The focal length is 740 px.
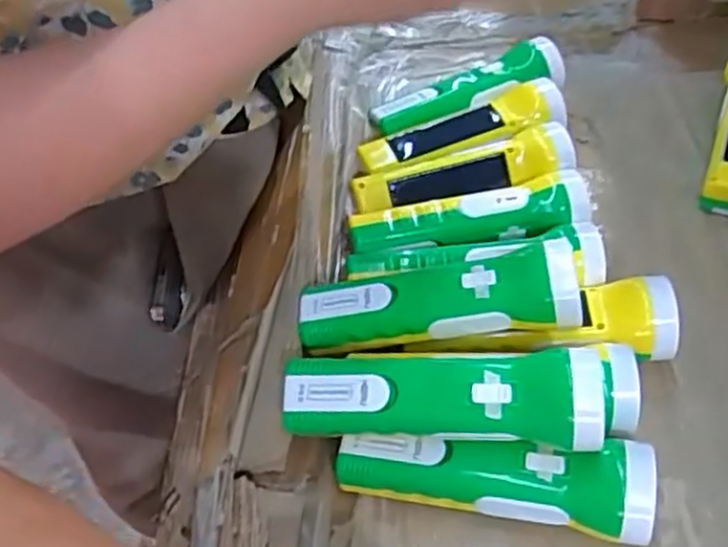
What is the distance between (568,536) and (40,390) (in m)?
0.434

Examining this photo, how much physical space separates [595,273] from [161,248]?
0.976 ft

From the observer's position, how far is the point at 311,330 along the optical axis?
451 mm

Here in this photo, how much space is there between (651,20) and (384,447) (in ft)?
1.711

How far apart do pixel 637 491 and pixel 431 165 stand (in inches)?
10.84

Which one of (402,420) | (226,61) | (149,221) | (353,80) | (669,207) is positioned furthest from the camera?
(353,80)

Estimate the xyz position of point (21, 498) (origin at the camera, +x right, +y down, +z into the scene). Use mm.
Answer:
(-148, 97, 319)

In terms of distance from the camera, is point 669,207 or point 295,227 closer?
point 295,227

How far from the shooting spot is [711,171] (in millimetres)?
554

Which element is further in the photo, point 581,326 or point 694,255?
point 694,255

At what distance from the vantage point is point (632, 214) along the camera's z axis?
0.569 meters

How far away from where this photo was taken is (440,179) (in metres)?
0.553

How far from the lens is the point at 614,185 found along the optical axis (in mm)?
587

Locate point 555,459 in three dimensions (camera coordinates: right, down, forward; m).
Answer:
(0.101, 0.098, 0.389)

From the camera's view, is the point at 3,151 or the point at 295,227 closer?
the point at 3,151

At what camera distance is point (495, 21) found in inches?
29.06

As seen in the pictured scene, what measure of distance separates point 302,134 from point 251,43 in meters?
0.208

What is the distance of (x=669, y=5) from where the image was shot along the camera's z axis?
693mm

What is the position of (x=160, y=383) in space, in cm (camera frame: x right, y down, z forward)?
(-16.7, 9.0, 60.5)

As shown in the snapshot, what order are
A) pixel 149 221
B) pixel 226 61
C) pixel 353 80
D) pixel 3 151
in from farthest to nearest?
pixel 353 80, pixel 149 221, pixel 226 61, pixel 3 151

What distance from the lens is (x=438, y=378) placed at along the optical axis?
389mm

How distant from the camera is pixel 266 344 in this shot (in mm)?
444

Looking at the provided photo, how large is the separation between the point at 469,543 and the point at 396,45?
1.578ft
